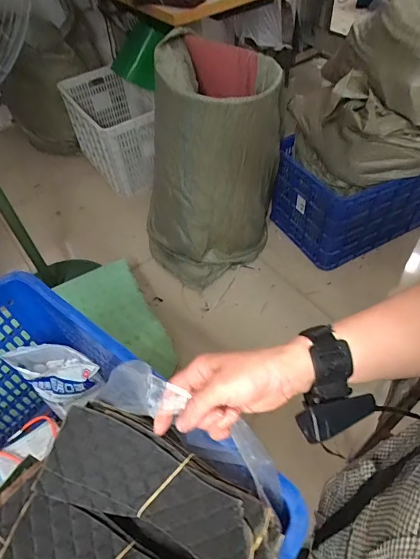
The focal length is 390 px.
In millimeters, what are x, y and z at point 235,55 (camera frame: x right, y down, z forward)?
(76, -669, 1168)

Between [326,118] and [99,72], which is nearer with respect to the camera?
[326,118]

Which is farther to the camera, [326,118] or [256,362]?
[326,118]

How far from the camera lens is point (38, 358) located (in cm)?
79.2

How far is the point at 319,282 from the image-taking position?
144.7 cm

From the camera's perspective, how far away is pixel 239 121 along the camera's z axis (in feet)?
3.585

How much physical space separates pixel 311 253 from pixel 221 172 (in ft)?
1.565

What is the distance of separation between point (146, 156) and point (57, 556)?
1.579 metres

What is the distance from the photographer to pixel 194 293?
1.446m

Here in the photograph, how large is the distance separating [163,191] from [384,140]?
72.3 cm

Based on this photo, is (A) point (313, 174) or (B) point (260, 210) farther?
(B) point (260, 210)

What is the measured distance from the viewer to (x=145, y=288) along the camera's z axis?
1538mm

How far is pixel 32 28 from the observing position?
5.422ft

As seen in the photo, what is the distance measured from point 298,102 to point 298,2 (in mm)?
933

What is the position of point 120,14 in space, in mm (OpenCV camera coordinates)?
(-396, -1178, 1744)

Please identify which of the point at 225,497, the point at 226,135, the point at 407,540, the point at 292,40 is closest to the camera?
the point at 407,540

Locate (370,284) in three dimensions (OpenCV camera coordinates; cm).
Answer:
(58.9, 1.7, 143.7)

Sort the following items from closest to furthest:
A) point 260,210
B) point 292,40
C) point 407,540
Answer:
point 407,540 < point 260,210 < point 292,40

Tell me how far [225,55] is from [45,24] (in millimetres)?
973

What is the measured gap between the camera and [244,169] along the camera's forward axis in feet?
4.287

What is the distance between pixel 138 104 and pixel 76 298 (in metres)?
1.213

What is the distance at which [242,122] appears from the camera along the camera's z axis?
1.096 metres

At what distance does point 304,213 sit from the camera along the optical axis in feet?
4.704
